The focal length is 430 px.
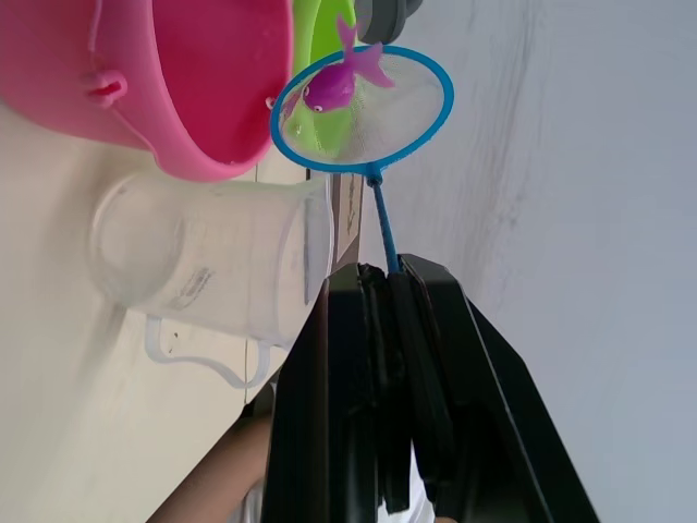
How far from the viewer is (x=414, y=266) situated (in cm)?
7.9

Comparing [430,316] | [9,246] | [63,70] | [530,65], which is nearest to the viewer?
[430,316]

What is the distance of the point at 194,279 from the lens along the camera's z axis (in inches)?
8.38

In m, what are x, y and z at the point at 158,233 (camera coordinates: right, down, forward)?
(-0.095, -0.012, 0.213)

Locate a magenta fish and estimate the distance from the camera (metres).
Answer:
(341, 77), 0.180 metres

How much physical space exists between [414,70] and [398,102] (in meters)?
0.016

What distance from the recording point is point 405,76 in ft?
0.588

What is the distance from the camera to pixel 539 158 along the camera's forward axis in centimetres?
70.1

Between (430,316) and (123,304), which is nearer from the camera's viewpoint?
(430,316)

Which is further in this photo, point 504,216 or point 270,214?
point 504,216

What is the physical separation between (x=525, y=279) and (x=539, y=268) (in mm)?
30

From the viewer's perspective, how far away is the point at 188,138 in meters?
0.141

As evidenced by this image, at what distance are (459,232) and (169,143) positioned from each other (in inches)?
26.81

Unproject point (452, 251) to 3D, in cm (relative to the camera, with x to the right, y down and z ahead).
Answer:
(18.9, -1.3, 77.7)

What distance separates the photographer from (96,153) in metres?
0.204

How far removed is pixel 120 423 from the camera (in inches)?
10.03

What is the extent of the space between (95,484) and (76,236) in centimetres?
15.3

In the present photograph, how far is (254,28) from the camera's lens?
7.51 inches
